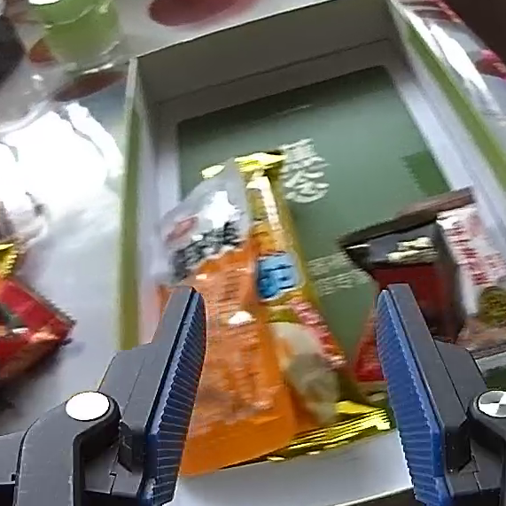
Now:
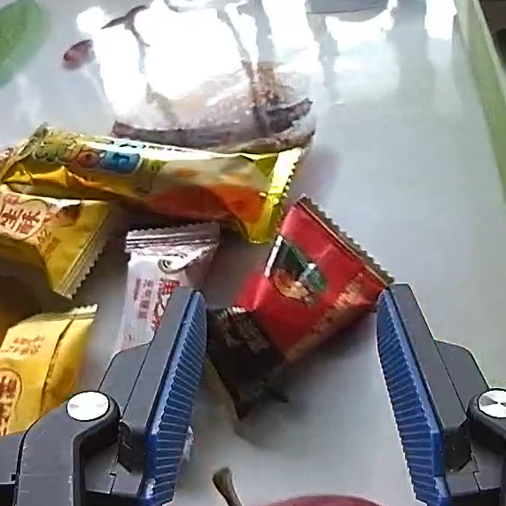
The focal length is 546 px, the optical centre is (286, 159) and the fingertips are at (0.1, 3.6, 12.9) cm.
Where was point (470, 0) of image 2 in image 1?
[137, 107]
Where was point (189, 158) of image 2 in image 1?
out of view
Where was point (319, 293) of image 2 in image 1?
[18, 333]
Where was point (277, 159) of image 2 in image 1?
[11, 248]
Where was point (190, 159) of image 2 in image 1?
out of view
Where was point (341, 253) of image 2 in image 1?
[36, 306]
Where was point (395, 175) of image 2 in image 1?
[89, 249]
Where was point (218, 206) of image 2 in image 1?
out of view
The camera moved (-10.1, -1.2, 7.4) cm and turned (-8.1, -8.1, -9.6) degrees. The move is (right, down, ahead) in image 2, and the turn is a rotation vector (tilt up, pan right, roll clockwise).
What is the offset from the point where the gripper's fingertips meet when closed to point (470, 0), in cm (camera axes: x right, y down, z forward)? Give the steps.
In image 1: (137, 107)
Lens distortion: too large to triangulate
Depth by eye ≈ 19.2 cm
Right of the camera ≈ 7.0 cm
Down from the camera ≈ -6.0 cm
Offset = (right, down, depth) − fingertips = (7.0, -6.0, 19.2) − (0.1, 3.6, 12.9) = (6.9, -9.6, 6.3) cm
Would the fingertips close on that exact spot? no
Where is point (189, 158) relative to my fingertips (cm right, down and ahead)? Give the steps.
In image 1: out of view, so can't triangulate
Depth by eye ≈ 18.4 cm
Right of the camera = (x − centre x) × depth / focal length = (189 − 286) × 18.4 / 546 = -3.3 cm
Down from the camera = (y − centre y) × depth / focal length = (158 − 159) × 18.4 / 546 = 0.0 cm
Offset = (right, down, depth) − fingertips = (-3.3, 0.0, 18.4) − (0.1, 3.6, 12.9) = (-3.4, -3.6, 5.5) cm
Would the fingertips close on that exact spot? no
